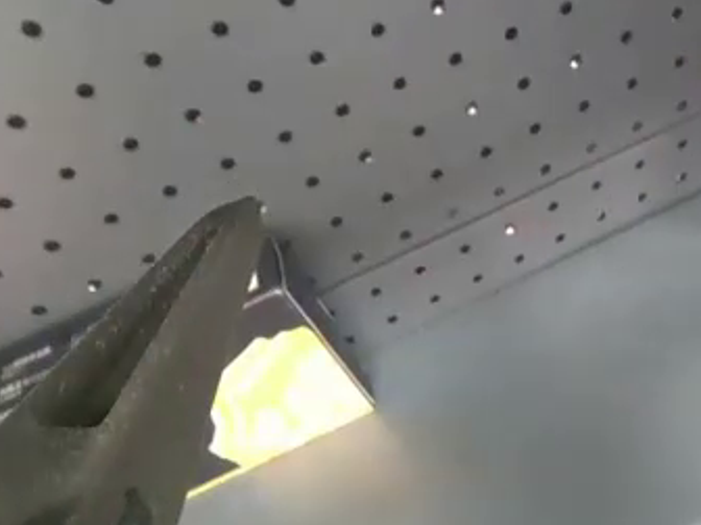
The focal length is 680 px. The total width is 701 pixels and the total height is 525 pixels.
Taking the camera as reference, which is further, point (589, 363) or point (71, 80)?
point (589, 363)

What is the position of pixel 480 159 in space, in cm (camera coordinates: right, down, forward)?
(6.1, -4.8, 31.5)

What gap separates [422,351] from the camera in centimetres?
36.8

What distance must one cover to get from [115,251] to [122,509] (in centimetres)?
22.6

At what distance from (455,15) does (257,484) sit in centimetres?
23.9

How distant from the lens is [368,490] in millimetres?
328

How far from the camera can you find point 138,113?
26.2 centimetres

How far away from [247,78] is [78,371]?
0.191m

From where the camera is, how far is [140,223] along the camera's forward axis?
0.292 metres

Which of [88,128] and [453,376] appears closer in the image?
[88,128]

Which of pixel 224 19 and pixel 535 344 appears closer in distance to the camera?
pixel 224 19

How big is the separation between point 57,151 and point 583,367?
9.55 inches

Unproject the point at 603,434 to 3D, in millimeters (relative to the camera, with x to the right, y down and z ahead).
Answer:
(116, 79, 301)

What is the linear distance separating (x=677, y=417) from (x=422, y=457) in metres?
0.120

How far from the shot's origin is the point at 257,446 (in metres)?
0.349

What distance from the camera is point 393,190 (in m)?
0.315

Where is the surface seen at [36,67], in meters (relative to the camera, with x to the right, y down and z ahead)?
(-0.099, -0.063, 0.243)

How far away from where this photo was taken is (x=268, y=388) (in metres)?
0.323

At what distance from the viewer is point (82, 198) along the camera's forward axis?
0.911ft

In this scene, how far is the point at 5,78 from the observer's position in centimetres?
24.2

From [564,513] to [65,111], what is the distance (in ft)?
0.813
